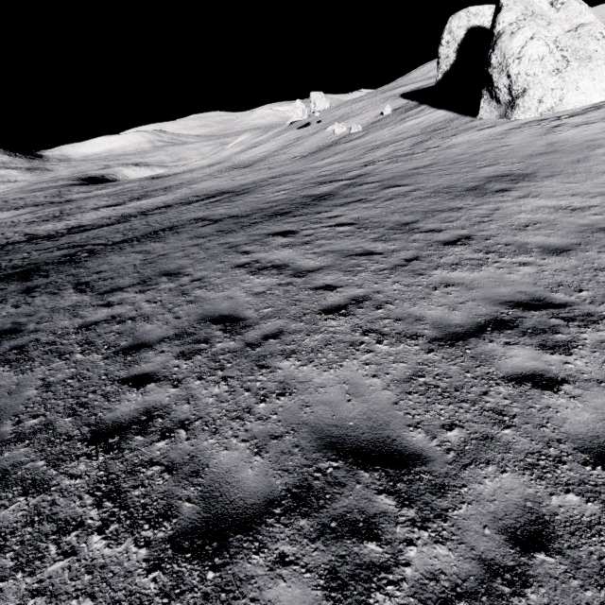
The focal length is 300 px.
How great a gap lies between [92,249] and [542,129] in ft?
80.9

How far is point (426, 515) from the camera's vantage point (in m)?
2.76

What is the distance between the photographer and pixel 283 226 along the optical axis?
12062 mm

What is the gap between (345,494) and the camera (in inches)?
118

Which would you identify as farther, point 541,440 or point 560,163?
point 560,163

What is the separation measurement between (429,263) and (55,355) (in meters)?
8.31

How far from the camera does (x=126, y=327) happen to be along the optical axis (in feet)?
22.2

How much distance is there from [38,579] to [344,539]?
276cm

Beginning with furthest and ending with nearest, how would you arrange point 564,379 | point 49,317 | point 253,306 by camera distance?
point 49,317
point 253,306
point 564,379

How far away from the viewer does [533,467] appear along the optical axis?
3002 mm

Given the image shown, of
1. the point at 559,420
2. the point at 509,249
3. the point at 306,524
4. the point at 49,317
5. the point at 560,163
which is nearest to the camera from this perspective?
the point at 306,524

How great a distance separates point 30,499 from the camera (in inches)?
133

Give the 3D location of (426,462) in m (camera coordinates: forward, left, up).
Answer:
(3.18, -1.31, -1.69)

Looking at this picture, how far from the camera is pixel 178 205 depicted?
27.4 metres

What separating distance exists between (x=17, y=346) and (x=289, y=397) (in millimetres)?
6658

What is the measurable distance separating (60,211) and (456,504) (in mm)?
64624

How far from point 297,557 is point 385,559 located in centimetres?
74

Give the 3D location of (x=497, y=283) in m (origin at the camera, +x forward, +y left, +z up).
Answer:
(6.02, -3.89, 0.39)

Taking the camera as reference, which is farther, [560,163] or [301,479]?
[560,163]

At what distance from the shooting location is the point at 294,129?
66688mm

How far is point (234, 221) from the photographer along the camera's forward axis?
14672 millimetres

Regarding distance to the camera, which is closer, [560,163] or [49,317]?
[49,317]

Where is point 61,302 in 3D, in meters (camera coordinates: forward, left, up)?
(8.81, 7.01, -0.01)
